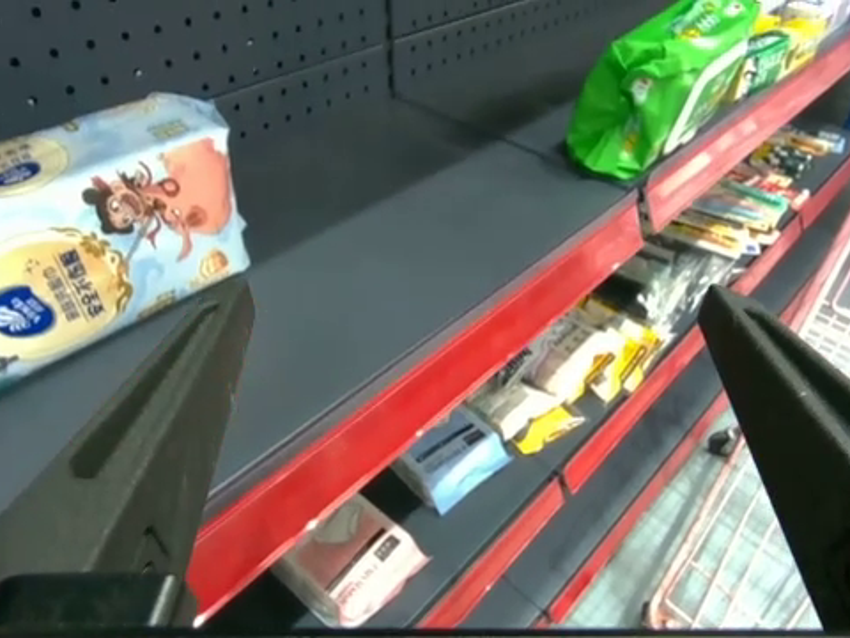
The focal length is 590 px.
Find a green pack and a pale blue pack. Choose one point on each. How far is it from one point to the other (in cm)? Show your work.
Green pack: pixel (659, 78), depth ≈ 43.3 cm
Pale blue pack: pixel (50, 233), depth ≈ 29.5 cm
Difference across the image ≈ 38.4 cm
Depth difference = 43.3 - 29.5 = 13.8 cm
Total distance = √(difference across the image² + depth difference²) = √(38.4² + 13.8²) = 40.8 cm
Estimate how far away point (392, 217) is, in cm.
45.1
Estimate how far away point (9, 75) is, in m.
0.400
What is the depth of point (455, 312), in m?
0.368
